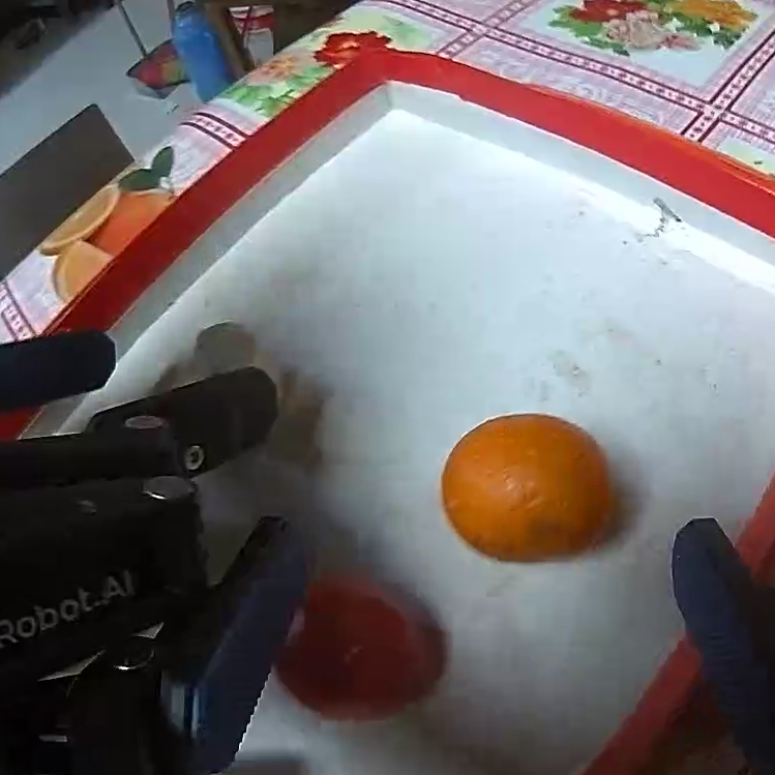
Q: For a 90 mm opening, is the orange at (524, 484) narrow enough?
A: Yes
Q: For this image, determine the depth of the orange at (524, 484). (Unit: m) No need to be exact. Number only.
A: 0.12
